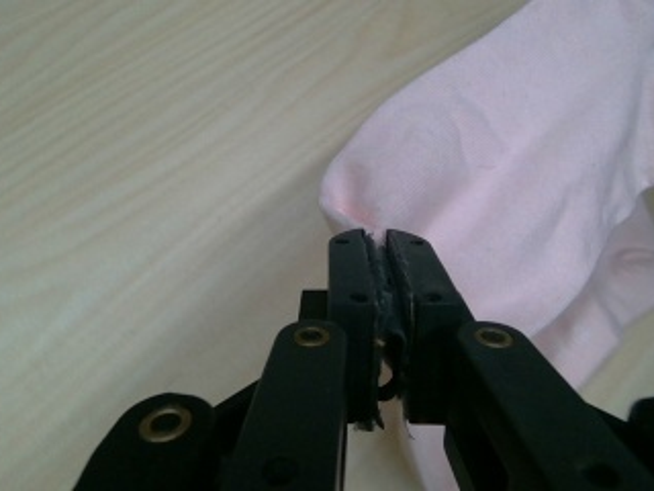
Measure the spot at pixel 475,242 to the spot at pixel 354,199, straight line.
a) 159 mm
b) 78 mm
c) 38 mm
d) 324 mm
c) 38 mm
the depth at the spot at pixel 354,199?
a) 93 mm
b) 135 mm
b) 135 mm
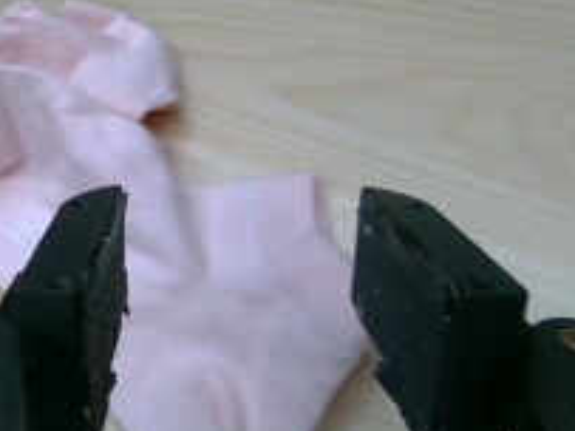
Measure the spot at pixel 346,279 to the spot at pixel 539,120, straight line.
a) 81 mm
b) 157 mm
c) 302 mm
a) 81 mm
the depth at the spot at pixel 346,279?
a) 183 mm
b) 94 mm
a) 183 mm
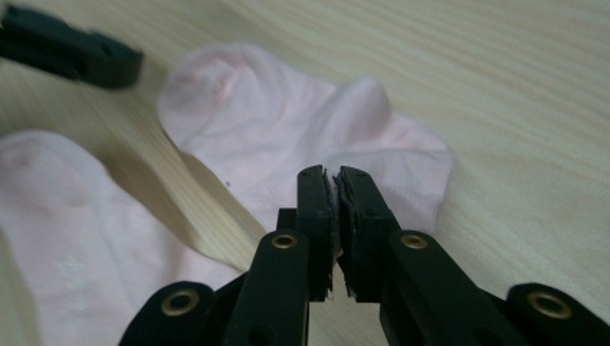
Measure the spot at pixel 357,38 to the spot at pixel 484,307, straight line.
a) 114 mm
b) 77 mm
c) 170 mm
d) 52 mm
c) 170 mm
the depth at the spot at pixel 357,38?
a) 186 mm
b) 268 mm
a) 186 mm
